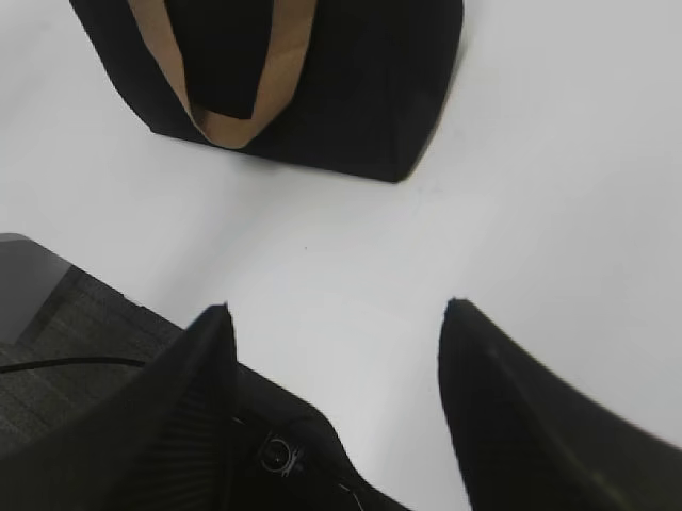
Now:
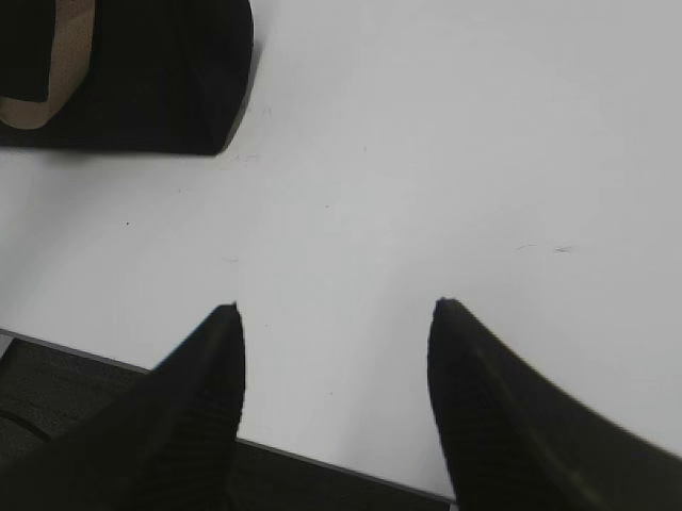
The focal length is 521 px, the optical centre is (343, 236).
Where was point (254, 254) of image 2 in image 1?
[428, 308]
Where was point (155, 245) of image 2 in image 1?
[333, 277]
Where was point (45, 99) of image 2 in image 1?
[248, 119]
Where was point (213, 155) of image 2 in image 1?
[396, 183]
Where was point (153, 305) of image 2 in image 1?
[328, 342]
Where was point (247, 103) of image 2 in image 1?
[438, 121]
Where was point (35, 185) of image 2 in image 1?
[230, 191]
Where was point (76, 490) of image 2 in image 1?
on the gripper
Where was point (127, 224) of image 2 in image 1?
[309, 248]
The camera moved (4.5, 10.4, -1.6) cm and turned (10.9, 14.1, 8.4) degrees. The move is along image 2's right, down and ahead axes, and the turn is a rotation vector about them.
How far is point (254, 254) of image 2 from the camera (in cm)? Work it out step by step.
Match in image 1: (428, 308)
Lens distortion: small
Without the rotation = (428, 308) rotated by (-10.9, -14.1, -8.4) degrees = (317, 407)
Parallax in y = 407 - 254 = 153 px
Pixels from centre = 407 - 236 = 171 px
Depth = (focal length * move down - pixels from centre * move ahead) / parallax = (521 * 10.4 - 171 * (-1.6)) / 153 = (5418.4 - (-273.6)) / 153 = 5692 / 153 = 37.2 cm
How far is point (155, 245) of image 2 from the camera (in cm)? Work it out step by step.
Match in image 1: (333, 277)
Lens distortion: small
Without the rotation = (333, 277) rotated by (-10.9, -14.1, -8.4) degrees = (213, 394)
Parallax in y = 394 - 245 = 149 px
Pixels from centre = 394 - 236 = 158 px
Depth = (focal length * move down - pixels from centre * move ahead) / parallax = (521 * 10.4 - 158 * (-1.6)) / 149 = (5418.4 - (-252.8)) / 149 = 5671.2 / 149 = 38.1 cm
